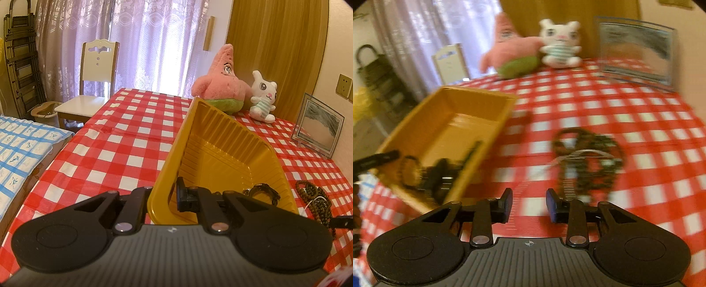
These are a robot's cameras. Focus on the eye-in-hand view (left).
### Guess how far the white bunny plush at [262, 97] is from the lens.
Its depth is about 509mm.

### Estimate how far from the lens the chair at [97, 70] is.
Somewhere near 1250mm.

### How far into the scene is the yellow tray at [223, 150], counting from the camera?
Its depth is about 330mm.

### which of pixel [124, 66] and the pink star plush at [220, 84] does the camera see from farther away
Pixel [124, 66] lies farther out.

